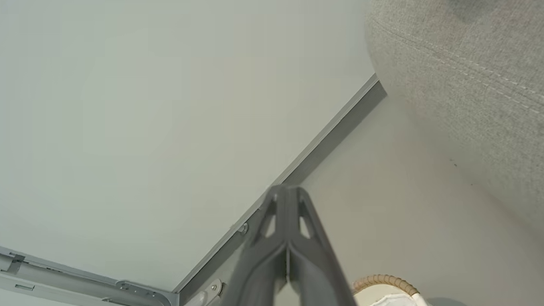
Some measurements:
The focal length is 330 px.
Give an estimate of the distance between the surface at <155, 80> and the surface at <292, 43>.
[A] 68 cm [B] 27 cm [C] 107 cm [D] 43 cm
B
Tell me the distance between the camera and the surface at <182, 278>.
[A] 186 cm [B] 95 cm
B
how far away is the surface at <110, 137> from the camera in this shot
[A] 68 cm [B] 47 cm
A
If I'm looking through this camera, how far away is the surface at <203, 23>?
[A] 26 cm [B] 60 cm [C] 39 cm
B
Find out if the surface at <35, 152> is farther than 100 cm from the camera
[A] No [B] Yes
A
